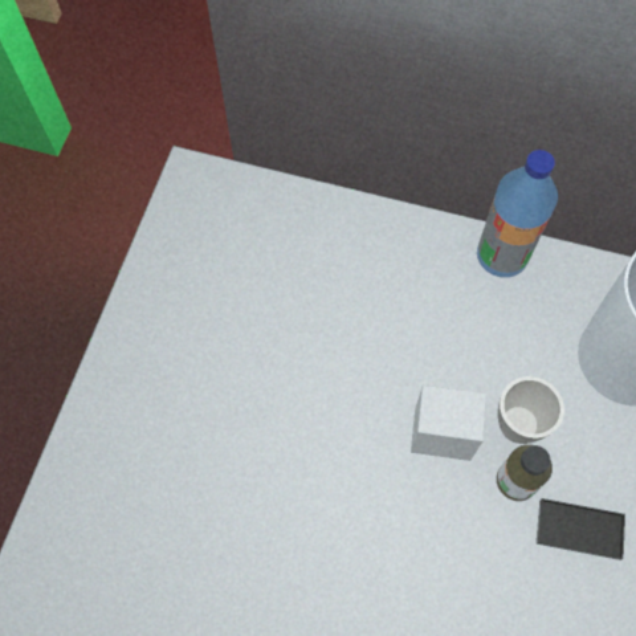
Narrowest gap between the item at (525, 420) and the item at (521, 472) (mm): 7
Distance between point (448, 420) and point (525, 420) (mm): 135
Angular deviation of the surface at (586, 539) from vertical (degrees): 90
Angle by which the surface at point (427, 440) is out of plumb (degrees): 0
